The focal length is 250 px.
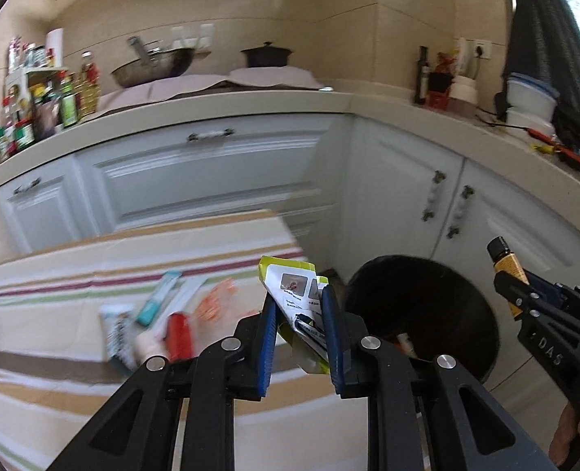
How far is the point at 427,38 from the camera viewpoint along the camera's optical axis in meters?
0.622

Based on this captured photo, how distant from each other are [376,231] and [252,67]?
67.8cm

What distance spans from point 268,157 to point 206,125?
0.197 metres

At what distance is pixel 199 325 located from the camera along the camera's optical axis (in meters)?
0.225

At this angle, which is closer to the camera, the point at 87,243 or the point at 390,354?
the point at 390,354

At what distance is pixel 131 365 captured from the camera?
0.514ft

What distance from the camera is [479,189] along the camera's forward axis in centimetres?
36.4

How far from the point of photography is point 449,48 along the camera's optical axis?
0.659m

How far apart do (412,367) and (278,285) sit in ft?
0.232

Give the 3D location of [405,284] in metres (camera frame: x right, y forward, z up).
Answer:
(0.217, 0.431, -0.093)

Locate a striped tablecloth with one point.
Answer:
(52,388)

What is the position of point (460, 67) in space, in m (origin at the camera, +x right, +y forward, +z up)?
(0.650, 0.627, 0.650)

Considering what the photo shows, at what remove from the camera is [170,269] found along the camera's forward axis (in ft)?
0.951

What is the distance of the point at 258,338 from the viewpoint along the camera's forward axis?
0.272 ft

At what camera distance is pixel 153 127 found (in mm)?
499

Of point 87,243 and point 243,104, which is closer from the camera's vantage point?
point 87,243

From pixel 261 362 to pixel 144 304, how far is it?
0.754 ft

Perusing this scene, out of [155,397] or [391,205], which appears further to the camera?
[391,205]
